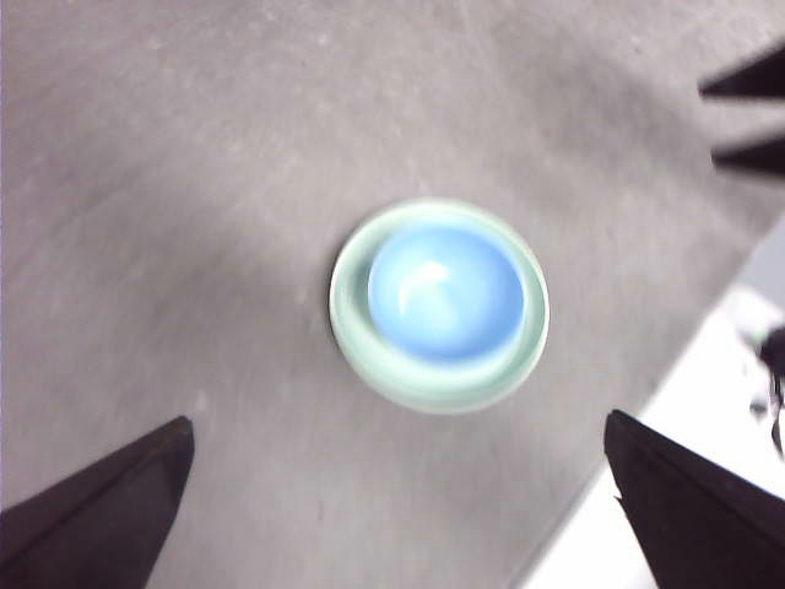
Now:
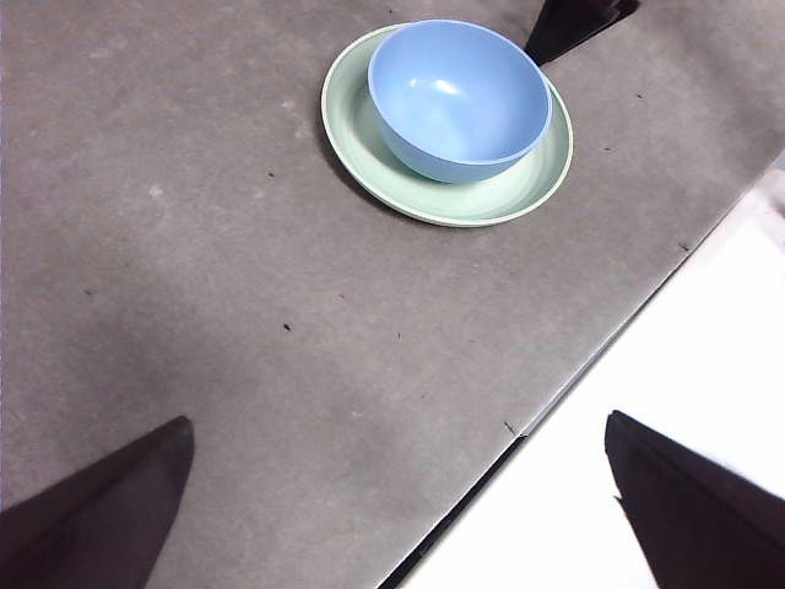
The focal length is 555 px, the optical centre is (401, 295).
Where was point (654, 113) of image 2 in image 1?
[623, 250]
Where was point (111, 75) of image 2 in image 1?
[153, 293]
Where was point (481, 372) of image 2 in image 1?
[483, 534]
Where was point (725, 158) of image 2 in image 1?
[689, 287]
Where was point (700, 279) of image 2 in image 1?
[666, 416]
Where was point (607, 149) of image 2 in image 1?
[582, 294]
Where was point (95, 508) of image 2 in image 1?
on the gripper
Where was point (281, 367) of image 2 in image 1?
[322, 552]
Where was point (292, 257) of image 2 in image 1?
[321, 448]
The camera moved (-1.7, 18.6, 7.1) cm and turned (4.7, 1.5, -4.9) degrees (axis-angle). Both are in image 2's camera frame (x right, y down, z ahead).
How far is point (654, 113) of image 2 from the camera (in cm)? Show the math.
Match in image 1: (623, 250)
Lens distortion: small
With the camera's turn undone = (623, 250) rotated by (-4.7, -1.5, 4.9) degrees = (607, 314)
Parallax in y = 314 - 113 = 201 px
Pixels from centre = 314 - 295 = 19 px
Depth = (focal length * move down - pixels from centre * move ahead) / parallax = (555 * 18.6 - 19 * 7.1) / 201 = (10323 - 134.9) / 201 = 10188.1 / 201 = 50.7 cm
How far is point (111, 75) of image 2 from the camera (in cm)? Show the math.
Match in image 1: (153, 293)
Lens distortion: small
With the camera's turn undone = (153, 293) rotated by (-4.7, -1.5, 4.9) degrees = (134, 317)
Parallax in y = 317 - 75 = 242 px
Pixels from centre = 317 - 295 = 22 px
Depth = (focal length * move down - pixels from centre * move ahead) / parallax = (555 * 18.6 - 22 * 7.1) / 242 = (10323 - 156.2) / 242 = 10166.8 / 242 = 42.0 cm
